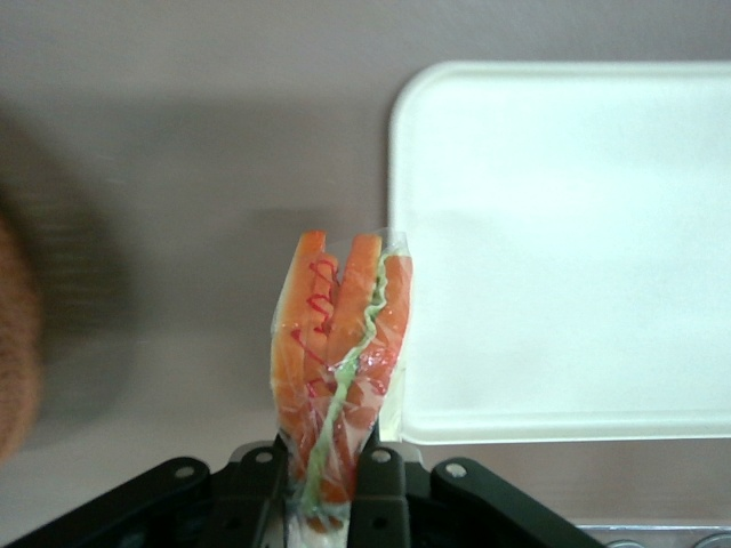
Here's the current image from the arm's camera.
<question>Report the depth value at the cream tray at x=571, y=252. Answer in mm. Format: JSON</question>
<answer>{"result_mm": 284}</answer>
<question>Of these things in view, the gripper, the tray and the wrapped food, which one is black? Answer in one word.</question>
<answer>Gripper</answer>
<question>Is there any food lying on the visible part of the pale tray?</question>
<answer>No, the visible part of the tray is empty.</answer>
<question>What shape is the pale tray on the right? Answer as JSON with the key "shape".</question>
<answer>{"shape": "rectangle with rounded corners"}</answer>
<question>What distance is the surface at x=229, y=265 from the camera at (mm)? Format: JSON</question>
<answer>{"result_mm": 284}</answer>
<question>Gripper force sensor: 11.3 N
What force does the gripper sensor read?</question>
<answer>The gripper force sensor reads 11.3 N.</answer>
